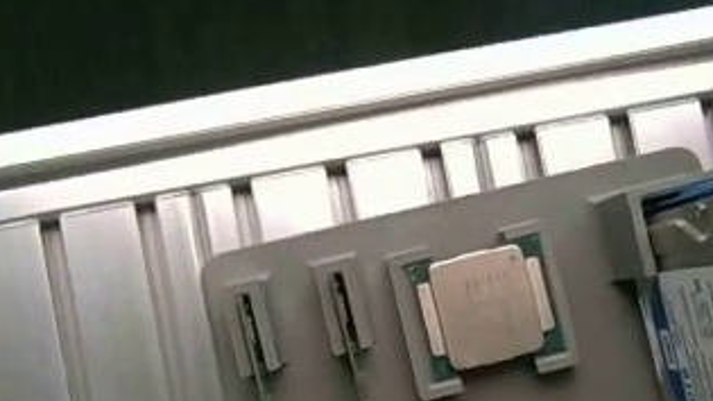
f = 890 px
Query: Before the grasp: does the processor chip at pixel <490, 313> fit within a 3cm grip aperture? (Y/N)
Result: N
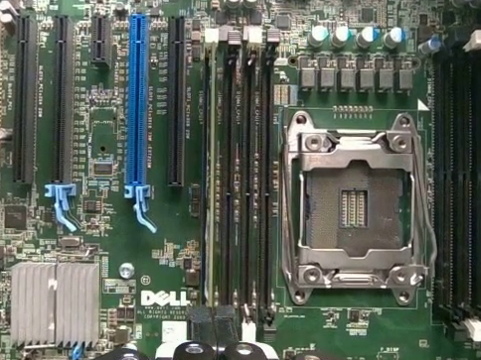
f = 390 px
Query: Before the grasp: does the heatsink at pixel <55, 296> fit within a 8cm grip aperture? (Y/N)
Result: Y
